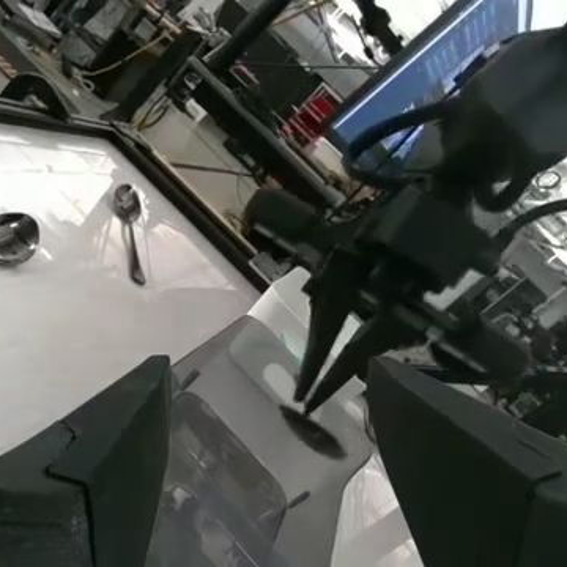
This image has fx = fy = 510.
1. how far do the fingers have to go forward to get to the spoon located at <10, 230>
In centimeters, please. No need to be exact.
26 cm
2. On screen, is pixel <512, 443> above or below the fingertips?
Below
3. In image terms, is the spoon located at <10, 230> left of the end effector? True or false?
True
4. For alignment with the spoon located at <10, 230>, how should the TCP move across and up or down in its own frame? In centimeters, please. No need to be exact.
Left: 17 cm, then down: 3 cm
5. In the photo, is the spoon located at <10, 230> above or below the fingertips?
Above
